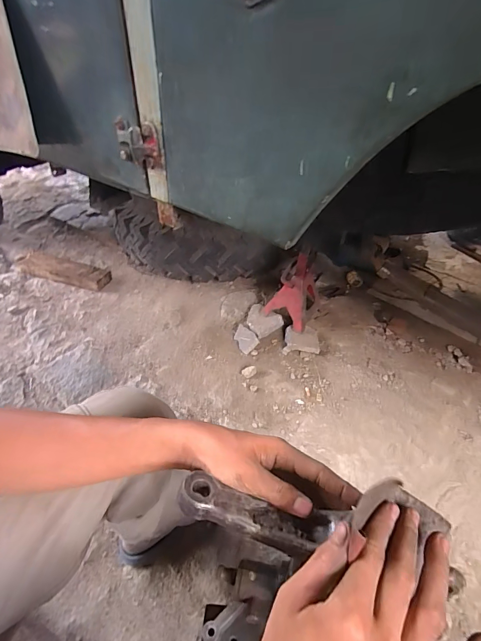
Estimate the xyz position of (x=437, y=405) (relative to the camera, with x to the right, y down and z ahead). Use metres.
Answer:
(0.549, 0.238, 0.985)

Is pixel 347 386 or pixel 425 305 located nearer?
pixel 425 305

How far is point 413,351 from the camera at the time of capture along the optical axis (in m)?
1.145

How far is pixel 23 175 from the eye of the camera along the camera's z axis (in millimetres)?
2117

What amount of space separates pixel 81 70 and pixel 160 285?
866 mm

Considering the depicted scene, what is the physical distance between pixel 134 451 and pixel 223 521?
103 millimetres

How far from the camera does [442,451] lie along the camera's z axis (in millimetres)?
891

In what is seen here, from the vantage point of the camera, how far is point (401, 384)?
3.437 ft

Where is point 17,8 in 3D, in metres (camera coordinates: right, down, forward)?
(-0.350, -0.490, 0.556)

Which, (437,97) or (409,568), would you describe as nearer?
(409,568)

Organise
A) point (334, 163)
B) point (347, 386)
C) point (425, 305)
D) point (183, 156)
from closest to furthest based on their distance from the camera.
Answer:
point (334, 163), point (183, 156), point (425, 305), point (347, 386)

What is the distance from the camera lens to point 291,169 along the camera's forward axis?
1.620 ft

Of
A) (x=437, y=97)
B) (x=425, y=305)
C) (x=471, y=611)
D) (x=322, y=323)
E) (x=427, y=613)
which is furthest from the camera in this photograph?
(x=322, y=323)

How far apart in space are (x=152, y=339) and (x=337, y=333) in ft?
2.021

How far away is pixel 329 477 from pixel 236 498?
0.080 meters

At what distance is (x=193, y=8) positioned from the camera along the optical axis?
1.435 ft

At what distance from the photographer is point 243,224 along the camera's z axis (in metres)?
0.583

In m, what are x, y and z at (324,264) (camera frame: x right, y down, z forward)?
(0.345, -0.232, 1.461)

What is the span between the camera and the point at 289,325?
1.196 m

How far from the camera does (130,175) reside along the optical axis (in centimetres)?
66.1

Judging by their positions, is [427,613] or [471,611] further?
[471,611]

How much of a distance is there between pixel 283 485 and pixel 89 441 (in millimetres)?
180

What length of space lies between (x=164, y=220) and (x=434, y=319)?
1088mm
